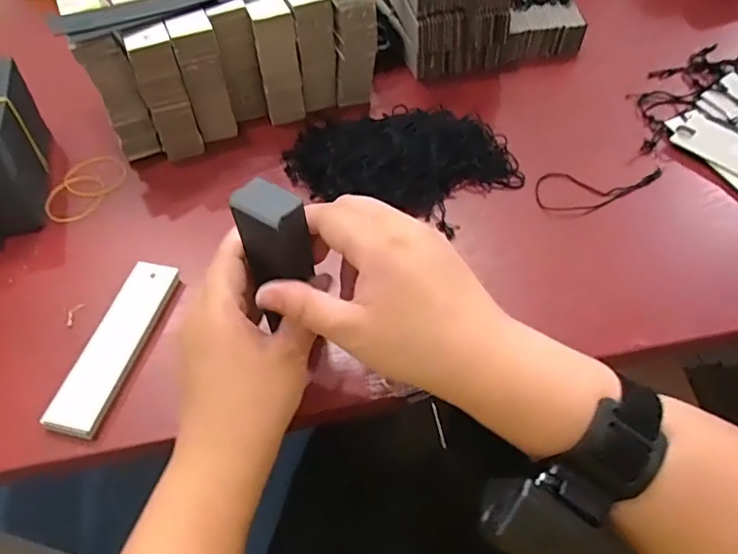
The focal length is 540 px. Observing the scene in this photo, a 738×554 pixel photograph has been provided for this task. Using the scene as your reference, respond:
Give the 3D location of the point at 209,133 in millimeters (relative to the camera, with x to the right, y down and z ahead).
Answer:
(-146, -132, 499)

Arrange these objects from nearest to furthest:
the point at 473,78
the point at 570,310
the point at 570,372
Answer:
the point at 570,372 < the point at 473,78 < the point at 570,310

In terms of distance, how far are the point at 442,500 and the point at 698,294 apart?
0.321 m

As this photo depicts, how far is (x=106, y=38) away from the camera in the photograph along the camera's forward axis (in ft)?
1.397

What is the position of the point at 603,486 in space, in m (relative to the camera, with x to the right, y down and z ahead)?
(0.108, 0.097, 0.250)

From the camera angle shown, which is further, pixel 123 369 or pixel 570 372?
pixel 123 369

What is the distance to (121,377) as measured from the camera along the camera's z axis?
351mm

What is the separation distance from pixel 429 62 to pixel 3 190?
39.5 cm

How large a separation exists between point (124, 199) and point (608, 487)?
41.8cm

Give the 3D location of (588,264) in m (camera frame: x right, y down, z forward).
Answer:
(0.248, -0.014, 0.613)

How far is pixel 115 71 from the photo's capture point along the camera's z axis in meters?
0.441

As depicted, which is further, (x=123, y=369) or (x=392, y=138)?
(x=392, y=138)

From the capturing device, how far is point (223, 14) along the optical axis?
17.51 inches

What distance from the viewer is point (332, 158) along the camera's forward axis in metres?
0.440

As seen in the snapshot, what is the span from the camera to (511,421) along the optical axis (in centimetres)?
26.4

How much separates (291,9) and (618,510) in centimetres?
42.4

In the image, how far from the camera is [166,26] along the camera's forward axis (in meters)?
0.426

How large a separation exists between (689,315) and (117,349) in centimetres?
53.0

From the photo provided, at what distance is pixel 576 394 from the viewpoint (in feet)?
0.839

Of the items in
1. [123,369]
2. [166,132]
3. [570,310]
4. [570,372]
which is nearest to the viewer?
[570,372]

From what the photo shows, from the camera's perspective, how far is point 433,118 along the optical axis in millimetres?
450

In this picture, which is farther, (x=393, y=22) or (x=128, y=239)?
(x=393, y=22)

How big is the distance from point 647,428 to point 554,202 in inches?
10.52
